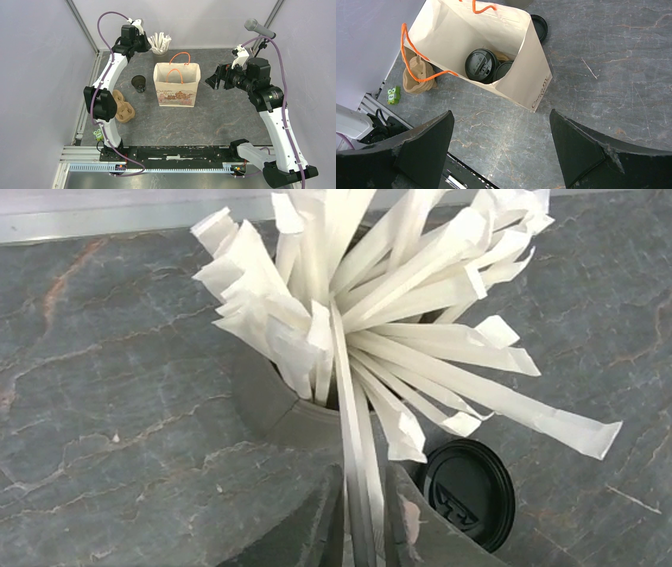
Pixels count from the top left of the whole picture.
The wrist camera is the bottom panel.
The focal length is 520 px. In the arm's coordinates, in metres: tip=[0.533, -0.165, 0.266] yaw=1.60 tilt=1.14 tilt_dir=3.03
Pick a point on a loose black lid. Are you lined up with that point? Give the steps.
Loose black lid: at (465, 495)
Going straight down, the gripper lands at: (268, 512)
Error right in the image ≈ 0.158 m
Error up in the image ≈ 0.013 m
Image right, in the arm's axes = (cos(yaw), sin(yaw)) = (cos(1.60), sin(1.60)) = (-0.029, 1.000)
Image up, in the arm's axes = (-sin(yaw), cos(yaw)) = (-1.000, -0.029)
Move = error right × image right + error up × image up = 0.158 × (-0.029, 1.000) + 0.013 × (-1.000, -0.029) = (-0.018, 0.158) m
Goal = tip + move = (0.533, -0.165) + (-0.018, 0.158) = (0.515, -0.007) m
Distance to move = √((-0.018)² + 0.158²) = 0.159 m
Lined up (within 0.02 m)? 0.159 ≥ 0.02, so no
